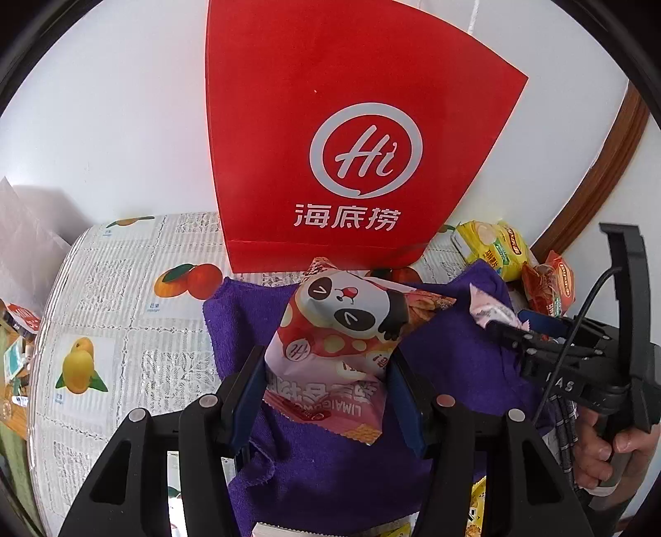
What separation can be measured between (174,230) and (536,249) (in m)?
0.785

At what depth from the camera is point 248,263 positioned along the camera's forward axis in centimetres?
26.1

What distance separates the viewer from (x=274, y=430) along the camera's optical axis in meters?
0.180

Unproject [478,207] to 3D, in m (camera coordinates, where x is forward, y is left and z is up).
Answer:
(0.383, -0.277, 0.143)

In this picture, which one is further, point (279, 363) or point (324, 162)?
point (324, 162)

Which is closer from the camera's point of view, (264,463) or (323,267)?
(323,267)

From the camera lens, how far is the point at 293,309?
101 millimetres

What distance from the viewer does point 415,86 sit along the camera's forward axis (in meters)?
0.116

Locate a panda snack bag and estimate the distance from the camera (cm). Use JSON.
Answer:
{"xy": [338, 330], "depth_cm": 9.7}

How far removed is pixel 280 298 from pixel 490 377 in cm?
25.2

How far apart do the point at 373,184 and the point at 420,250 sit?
12.6cm

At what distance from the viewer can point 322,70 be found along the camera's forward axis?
10.7 centimetres

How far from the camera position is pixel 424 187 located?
0.195m

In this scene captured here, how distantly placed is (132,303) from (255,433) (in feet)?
0.628

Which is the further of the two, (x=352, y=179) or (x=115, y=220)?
(x=115, y=220)

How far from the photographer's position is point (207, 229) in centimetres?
30.2

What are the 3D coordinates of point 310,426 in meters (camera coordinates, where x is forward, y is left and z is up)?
(0.189, 0.012, -0.117)

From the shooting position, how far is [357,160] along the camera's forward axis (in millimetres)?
167
